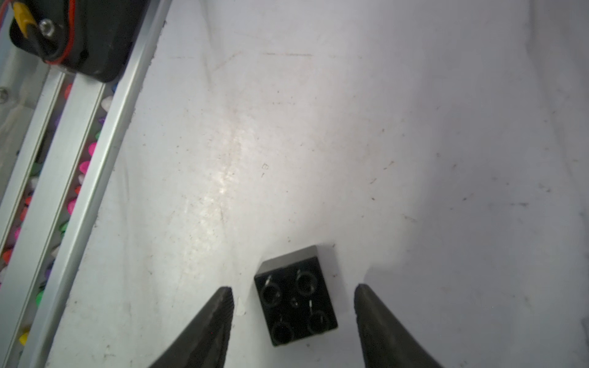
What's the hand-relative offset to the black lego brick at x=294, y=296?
right 0.1 cm, then up 0.0 cm, then forward 0.1 cm

